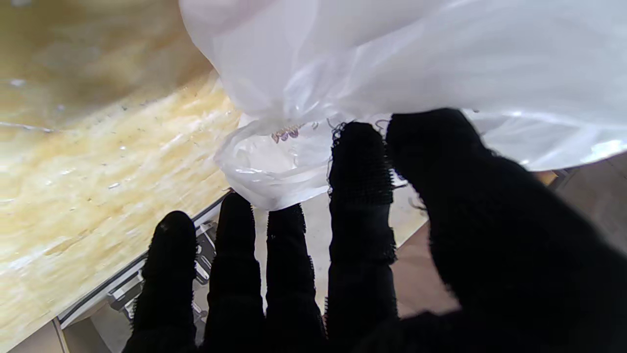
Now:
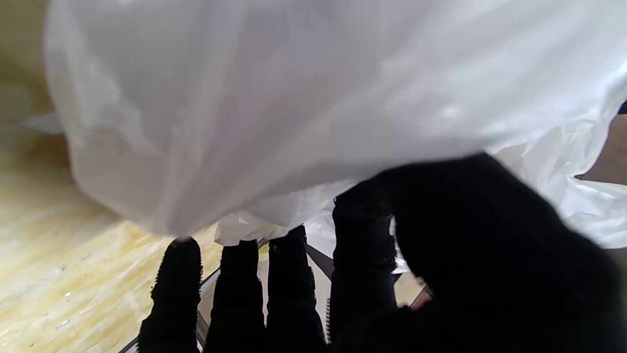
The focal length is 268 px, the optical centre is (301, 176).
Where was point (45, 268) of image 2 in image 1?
[112, 100]
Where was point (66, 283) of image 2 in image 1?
[124, 131]
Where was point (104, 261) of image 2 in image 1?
[155, 119]
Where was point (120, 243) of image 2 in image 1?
[170, 102]
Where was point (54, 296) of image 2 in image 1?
[113, 144]
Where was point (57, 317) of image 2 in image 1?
[111, 175]
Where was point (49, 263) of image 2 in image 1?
[116, 94]
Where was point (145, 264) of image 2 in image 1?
[184, 143]
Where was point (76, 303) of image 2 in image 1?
[127, 164]
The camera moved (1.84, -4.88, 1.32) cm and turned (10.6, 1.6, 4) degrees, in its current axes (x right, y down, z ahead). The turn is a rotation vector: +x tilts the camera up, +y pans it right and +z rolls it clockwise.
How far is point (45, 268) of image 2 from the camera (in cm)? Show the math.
Same point in image 1: (112, 100)
Lens distortion: small
With the camera's turn undone = (112, 100) rotated by (-10.6, -1.6, -4) degrees = (103, 164)
Shift in y = 164 - 268 = -104 px
Pixels from centre = 164 - 176 = -12 px
Depth = (focal length * move down - pixels from centre * move ahead) / shift = (268 * (-4.88) - (-12) * 1.32) / (-104) = (-1307.84 - (-15.84)) / (-104) = -1292 / (-104) = 12.4 cm
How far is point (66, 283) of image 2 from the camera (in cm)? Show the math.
Same point in image 1: (124, 131)
Lens distortion: small
With the camera's turn undone = (124, 131) rotated by (-10.6, -1.6, -4) degrees = (114, 193)
Shift in y = 193 - 283 = -90 px
Pixels from centre = 193 - 176 = 17 px
Depth = (focal length * move down - pixels from centre * move ahead) / shift = (268 * (-4.88) - 17 * 1.32) / (-90) = (-1307.84 - 22.44) / (-90) = -1330.28 / (-90) = 14.8 cm
